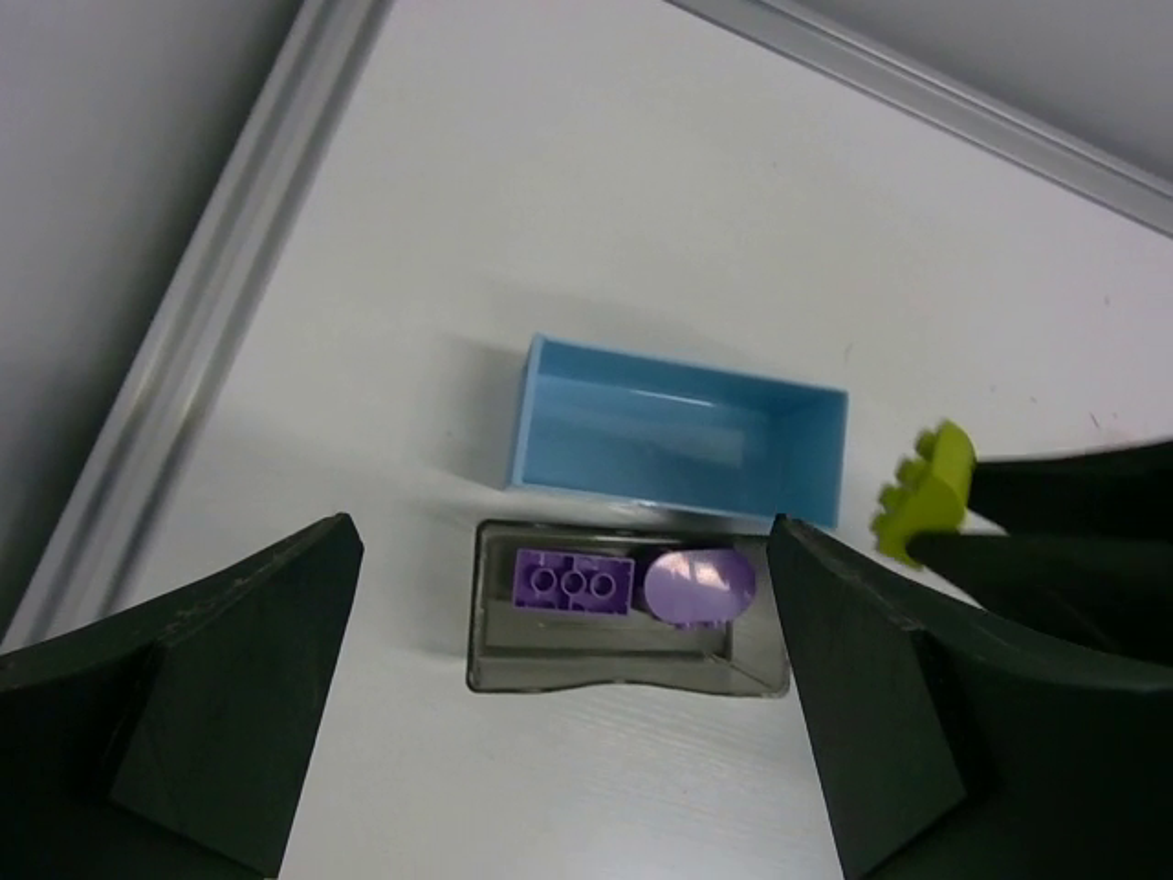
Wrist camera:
1. Of the statements the purple lego at x=552, y=582 is nearer or the lime green lego at x=926, y=499 is nearer, regarding closeness to the lens, which one is an error?
1: the lime green lego is nearer 2: the purple lego is nearer
2
2. When rendering a z-buffer whose values increase with distance from the camera, which has the larger value, the lime green lego at x=926, y=499 or the purple lego at x=552, y=582?
1: the purple lego 2: the lime green lego
1
3. If x-coordinates increased from the right edge toward the left edge, would the purple lego at x=552, y=582 have a lower x-coordinate than the lime green lego at x=926, y=499?
1: no 2: yes
1
4. Which way do you tap the purple lego at x=552, y=582, right or left in this view, to open the gap between it and the lime green lego at x=926, y=499?
1: right 2: left
2
